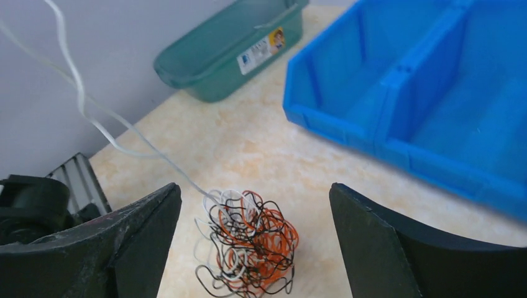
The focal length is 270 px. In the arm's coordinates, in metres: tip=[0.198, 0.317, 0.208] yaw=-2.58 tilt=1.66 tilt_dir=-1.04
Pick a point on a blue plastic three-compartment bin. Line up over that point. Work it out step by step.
Blue plastic three-compartment bin: pixel (407, 82)
Going straight down, the gripper lands at: (316, 296)
Gap right in the image ≈ 0.143 m
Gap up in the image ≈ 0.163 m
Image right, in the arm's axes = (cos(yaw), sin(yaw)) = (cos(-2.58), sin(-2.58)) = (-0.846, -0.533)
Image up, in the arm's axes = (-sin(yaw), cos(yaw)) = (0.533, -0.846)
Move = gap right × image right + gap up × image up = 0.143 × (-0.846, -0.533) + 0.163 × (0.533, -0.846) = (-0.034, -0.214) m
Target = tip + move = (0.198, 0.317) + (-0.034, -0.214) = (0.164, 0.103) m
Distance to move = √((-0.034)² + (-0.214)²) = 0.217 m
Lined up already (within 0.02 m)? 0.217 ≥ 0.02, so no
